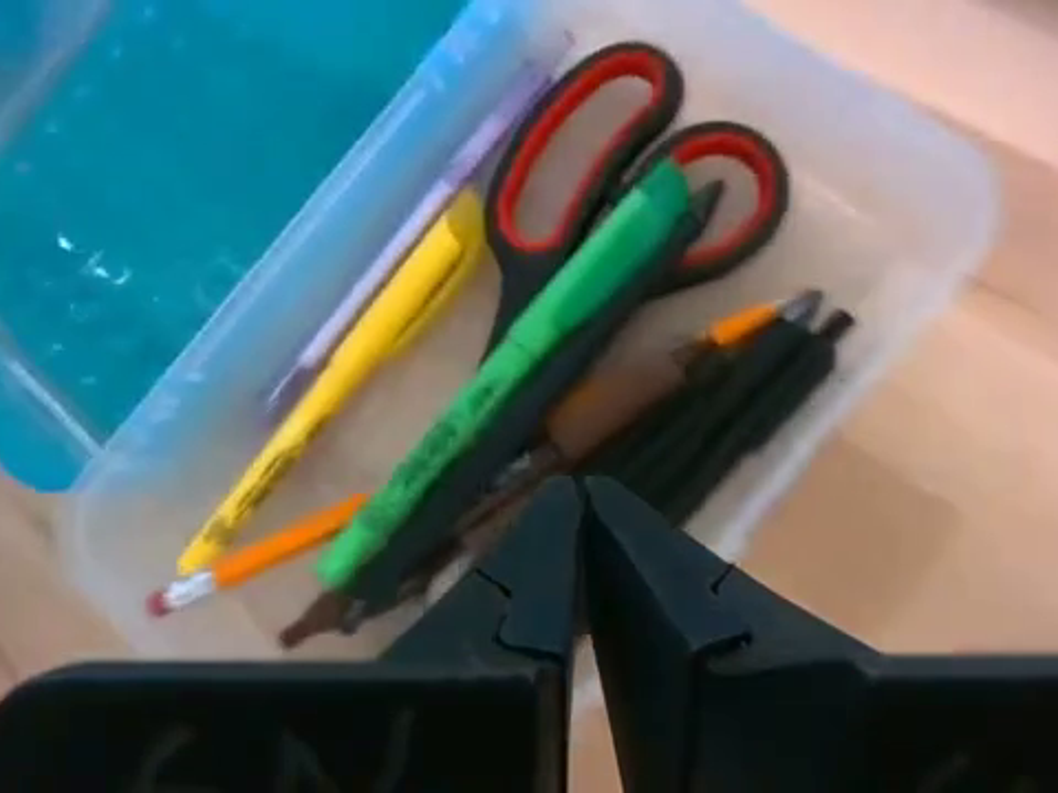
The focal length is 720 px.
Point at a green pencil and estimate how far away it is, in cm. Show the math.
Position in the image: (613, 254)
Edges: (329, 585), (683, 175)
Apparent size = sqrt((683 - 329)^2 + (585 - 175)^2) = 542 px
Physical size ≈ 14.5 cm
Distance from the camera = focal length * physical size / apparent size = 720 * 14.5 / 542 = 19.3 cm
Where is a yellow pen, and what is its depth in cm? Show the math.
Position in the image: (444, 261)
Edges: (205, 567), (482, 210)
Apparent size = sqrt((482 - 205)^2 + (567 - 210)^2) = 452 px
Physical size ≈ 13.6 cm
Distance from the camera = focal length * physical size / apparent size = 720 * 13.6 / 452 = 21.7 cm
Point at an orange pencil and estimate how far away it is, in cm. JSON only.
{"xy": [316, 527], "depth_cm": 20.9}
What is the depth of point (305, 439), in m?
0.21
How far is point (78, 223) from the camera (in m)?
0.25
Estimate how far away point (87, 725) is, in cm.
3.3
